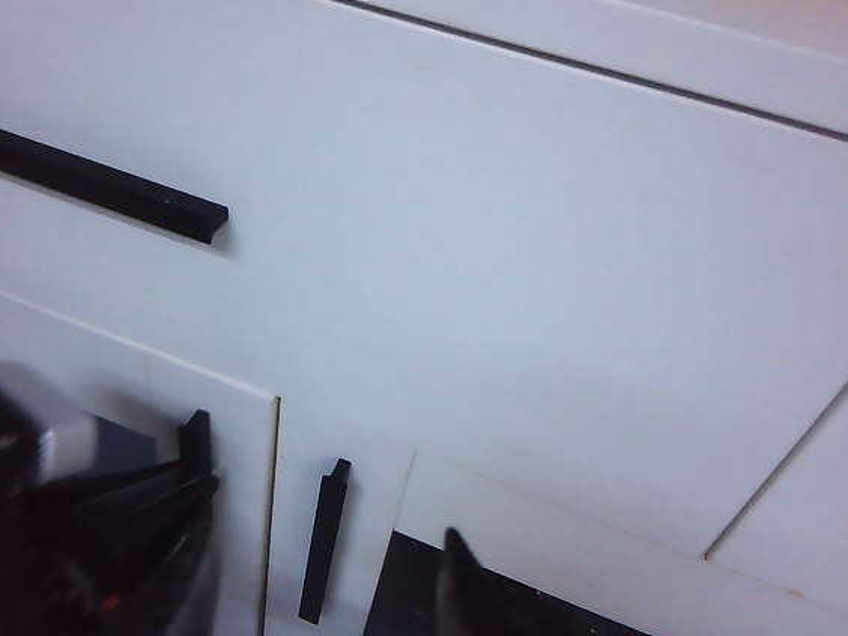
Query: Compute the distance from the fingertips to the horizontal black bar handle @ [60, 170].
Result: approx 22.5 centimetres
